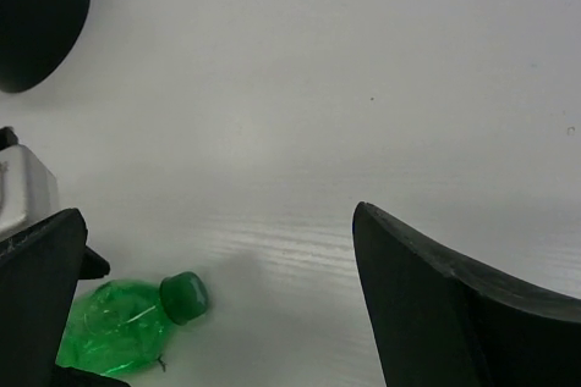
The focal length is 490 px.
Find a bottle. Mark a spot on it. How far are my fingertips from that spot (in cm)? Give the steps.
Where the fingertips would meet: at (217, 218), depth ≈ 14.9 cm
Bottle: at (122, 324), depth ≈ 32.5 cm
Forward = object depth − fingertip depth = 32.5 − 14.9 = 17.6 cm
Right of the fingertips ≈ -7.0 cm
Down from the fingertips ≈ 9.4 cm
Straight-line distance = √(forward² + right² + down²) = √(17.6² + (-7.0)² + 9.4²) = 21.1 cm
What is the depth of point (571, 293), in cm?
23.0
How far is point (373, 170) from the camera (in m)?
0.304
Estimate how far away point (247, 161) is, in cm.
35.7
